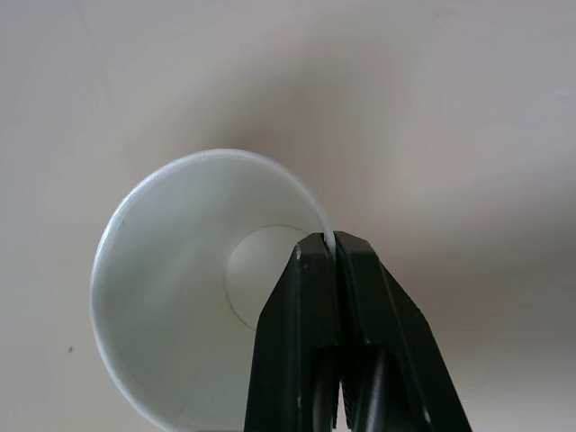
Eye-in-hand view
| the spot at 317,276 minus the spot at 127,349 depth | -0.9 inches |
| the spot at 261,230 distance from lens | 6.0 inches |
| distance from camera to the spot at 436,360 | 2.4 inches |
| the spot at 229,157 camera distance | 3.5 inches |
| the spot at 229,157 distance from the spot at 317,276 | 1.5 inches |
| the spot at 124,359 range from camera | 3.6 inches |
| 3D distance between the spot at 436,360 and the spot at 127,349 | 3.0 inches |
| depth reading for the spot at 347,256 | 3.0 inches |
